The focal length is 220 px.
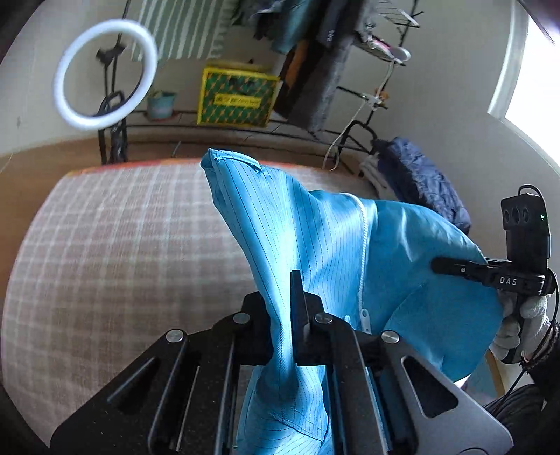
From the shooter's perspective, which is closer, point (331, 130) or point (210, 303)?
point (210, 303)

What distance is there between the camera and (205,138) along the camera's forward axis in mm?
1144

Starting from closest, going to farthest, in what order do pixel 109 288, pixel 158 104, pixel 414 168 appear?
pixel 109 288, pixel 414 168, pixel 158 104

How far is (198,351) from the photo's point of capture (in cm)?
6.3

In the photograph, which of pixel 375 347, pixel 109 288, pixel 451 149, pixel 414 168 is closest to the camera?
pixel 375 347

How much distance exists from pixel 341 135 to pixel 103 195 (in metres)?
1.342

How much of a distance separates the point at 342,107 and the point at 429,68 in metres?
0.779

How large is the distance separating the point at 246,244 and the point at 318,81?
87.6 cm

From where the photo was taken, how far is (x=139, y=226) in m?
0.299

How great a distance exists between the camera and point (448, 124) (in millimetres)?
929

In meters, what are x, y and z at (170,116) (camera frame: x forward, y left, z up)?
(0.840, 0.523, 0.501)

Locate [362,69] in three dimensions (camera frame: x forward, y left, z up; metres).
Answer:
(1.196, -0.594, 1.104)

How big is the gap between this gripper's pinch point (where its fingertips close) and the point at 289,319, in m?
0.051

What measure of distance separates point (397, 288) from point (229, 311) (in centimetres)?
19.4

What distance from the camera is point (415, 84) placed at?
3.602 ft

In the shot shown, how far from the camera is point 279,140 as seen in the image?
132.7 centimetres

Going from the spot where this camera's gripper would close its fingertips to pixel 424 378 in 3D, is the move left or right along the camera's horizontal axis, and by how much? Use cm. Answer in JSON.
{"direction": "right", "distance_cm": 4.6}

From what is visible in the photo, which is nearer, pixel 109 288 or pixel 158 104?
pixel 109 288

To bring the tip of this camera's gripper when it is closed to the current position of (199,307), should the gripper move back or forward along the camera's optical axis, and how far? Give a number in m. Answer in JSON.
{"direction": "forward", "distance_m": 0.107}

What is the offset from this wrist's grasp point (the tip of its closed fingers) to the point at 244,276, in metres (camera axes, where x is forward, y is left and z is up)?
(0.155, 0.050, -0.041)

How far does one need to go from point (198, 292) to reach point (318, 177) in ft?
1.393

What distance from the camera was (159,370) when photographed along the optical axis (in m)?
0.047

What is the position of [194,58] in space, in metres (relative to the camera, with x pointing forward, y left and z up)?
(0.679, 0.374, 0.710)

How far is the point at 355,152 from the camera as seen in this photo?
1249 mm

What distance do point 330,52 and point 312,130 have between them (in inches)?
14.23

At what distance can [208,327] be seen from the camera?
0.222 metres

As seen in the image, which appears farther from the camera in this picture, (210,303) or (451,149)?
(451,149)
